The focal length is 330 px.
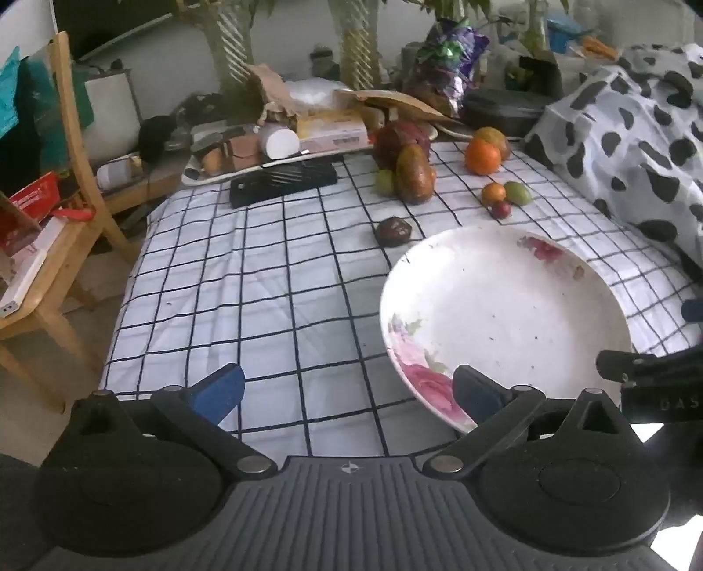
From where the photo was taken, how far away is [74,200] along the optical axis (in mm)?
566

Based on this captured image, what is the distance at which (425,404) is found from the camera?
0.171m

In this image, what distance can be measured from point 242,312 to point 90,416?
213mm

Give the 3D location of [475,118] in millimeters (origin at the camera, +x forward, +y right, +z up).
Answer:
(478, 220, 300)

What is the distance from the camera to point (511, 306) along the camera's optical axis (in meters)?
0.246

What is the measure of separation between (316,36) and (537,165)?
2.758ft

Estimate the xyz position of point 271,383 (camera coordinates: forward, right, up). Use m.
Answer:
(0.225, -0.055, -0.066)

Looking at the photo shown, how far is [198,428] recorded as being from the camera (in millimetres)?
72

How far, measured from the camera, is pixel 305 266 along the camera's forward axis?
1.011 ft

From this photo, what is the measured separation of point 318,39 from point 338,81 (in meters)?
0.504

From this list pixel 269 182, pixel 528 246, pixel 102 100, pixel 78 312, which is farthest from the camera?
pixel 78 312

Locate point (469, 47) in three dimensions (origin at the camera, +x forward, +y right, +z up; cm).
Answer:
(43.3, 21.7, 43.9)

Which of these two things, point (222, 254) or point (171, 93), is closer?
point (222, 254)

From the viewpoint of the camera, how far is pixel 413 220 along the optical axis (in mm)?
343

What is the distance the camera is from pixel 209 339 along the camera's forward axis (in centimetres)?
25.6

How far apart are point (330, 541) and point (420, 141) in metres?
0.414

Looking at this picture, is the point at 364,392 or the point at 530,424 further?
the point at 364,392

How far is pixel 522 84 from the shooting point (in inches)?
21.15

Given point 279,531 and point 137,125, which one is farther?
point 137,125

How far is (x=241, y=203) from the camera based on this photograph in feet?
1.303

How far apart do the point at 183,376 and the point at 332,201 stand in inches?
10.17

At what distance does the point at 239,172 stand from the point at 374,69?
334 millimetres

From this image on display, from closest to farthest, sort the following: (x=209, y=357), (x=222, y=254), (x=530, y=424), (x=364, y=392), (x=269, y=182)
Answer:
(x=530, y=424), (x=364, y=392), (x=209, y=357), (x=222, y=254), (x=269, y=182)
